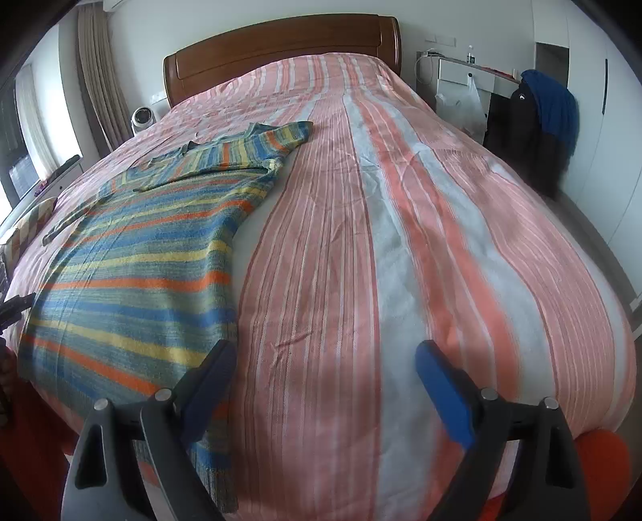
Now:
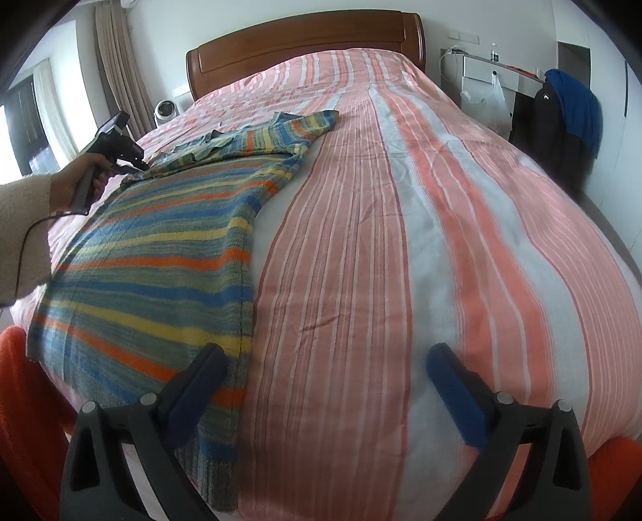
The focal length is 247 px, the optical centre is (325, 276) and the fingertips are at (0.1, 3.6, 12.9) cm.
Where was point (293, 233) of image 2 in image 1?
[269, 255]
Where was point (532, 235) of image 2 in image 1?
[500, 245]
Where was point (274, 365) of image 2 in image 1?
[255, 379]
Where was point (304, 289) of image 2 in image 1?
[280, 308]
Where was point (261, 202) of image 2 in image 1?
[238, 223]
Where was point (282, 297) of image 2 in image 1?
[260, 317]
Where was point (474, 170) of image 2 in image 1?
[443, 181]
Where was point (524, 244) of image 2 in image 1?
[491, 254]
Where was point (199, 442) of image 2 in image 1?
[196, 452]
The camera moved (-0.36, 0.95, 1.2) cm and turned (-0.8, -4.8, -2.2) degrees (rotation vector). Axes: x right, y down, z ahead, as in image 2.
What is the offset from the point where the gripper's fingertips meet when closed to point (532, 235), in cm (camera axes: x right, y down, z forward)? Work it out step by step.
Same point in image 1: (500, 245)
Lens distortion: too large to triangulate
Depth by eye ≈ 13.7 cm
Right of the camera ≈ 15.8 cm
Down from the camera ≈ -3.2 cm
Offset = (right, down, depth) − fingertips = (15.8, -3.2, 13.7) − (0.1, 3.6, 12.9) = (15.7, -6.8, 0.8) cm
Between the fingers? no
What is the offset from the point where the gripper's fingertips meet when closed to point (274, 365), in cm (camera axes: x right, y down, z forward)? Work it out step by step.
Same point in image 1: (255, 379)
Lens distortion: small
Without the rotation = (255, 379) rotated by (0.8, 4.8, 2.2) degrees = (274, 371)
Parallax in y = 371 − 365 = 6 px, too small to triangulate
Depth by eye ≈ 11.1 cm
Right of the camera ≈ -2.4 cm
Down from the camera ≈ 4.3 cm
Offset = (right, down, depth) − fingertips = (-2.4, 4.3, 11.1) − (0.1, 3.6, 12.9) = (-2.5, 0.7, -1.8) cm
Between the fingers? maybe
